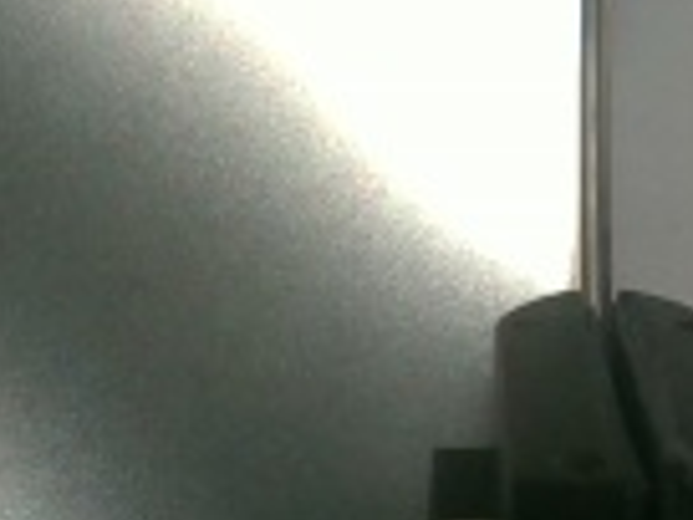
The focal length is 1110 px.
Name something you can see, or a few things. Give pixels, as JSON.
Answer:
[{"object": "slab", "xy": [206, 237]}]

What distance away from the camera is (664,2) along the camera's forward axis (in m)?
0.134

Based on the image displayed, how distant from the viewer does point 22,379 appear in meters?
0.106

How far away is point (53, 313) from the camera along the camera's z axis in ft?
0.353

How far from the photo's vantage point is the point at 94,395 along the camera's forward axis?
10.6cm

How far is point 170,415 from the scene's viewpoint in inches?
4.15

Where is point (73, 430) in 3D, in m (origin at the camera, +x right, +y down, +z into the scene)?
(-0.025, 0.016, 0.105)

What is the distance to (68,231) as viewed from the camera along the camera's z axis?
4.32 inches

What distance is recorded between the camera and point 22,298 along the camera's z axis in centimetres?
10.8

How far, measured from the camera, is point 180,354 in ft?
0.350
